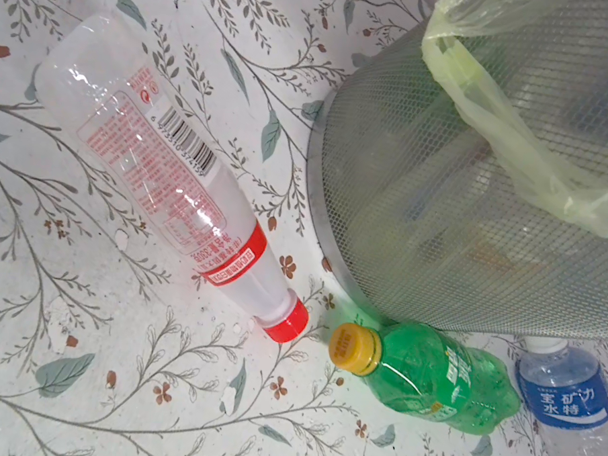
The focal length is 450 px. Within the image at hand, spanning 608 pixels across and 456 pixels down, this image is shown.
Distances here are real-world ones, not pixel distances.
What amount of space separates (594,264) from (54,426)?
0.267 meters

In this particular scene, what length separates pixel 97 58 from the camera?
194 mm

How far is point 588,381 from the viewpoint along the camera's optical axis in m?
0.445

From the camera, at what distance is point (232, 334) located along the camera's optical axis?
0.282 m

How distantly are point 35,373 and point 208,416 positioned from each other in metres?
0.104

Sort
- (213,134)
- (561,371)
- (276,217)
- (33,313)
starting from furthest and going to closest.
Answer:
1. (561,371)
2. (276,217)
3. (213,134)
4. (33,313)

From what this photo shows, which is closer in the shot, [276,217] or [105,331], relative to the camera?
[105,331]

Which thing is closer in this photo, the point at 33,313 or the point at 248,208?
the point at 33,313

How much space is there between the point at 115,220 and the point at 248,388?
0.428ft

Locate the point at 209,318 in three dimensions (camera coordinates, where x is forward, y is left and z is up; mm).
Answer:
(275, 61, -54)

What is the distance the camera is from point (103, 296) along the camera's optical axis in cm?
23.3

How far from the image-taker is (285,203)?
33.4cm

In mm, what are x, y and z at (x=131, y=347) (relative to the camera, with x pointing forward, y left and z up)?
(238, 99, -64)

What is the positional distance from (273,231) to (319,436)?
138 millimetres

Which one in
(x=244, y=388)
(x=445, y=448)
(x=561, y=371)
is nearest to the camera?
(x=244, y=388)

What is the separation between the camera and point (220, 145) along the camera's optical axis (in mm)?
305

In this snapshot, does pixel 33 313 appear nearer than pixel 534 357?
Yes

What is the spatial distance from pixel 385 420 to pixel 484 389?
7.2cm

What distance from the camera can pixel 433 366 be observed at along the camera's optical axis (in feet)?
1.050

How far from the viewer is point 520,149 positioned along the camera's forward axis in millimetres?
222

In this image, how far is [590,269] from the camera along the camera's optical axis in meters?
0.237

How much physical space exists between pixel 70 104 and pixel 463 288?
0.779 feet

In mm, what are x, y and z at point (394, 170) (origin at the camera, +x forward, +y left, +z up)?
(295, -51, 32)
